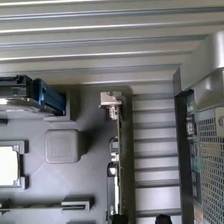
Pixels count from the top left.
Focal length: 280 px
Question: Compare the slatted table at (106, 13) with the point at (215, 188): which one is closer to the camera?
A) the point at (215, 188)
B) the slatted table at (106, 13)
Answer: A)

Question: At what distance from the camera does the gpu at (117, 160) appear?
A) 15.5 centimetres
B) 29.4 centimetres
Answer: B)

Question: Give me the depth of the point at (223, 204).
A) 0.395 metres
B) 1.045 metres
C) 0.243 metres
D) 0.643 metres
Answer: C)

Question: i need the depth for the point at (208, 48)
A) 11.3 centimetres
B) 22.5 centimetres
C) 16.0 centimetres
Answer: B)

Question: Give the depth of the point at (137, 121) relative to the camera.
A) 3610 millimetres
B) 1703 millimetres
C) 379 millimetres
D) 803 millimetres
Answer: C)

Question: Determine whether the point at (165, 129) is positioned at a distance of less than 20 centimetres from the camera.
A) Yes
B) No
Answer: B)

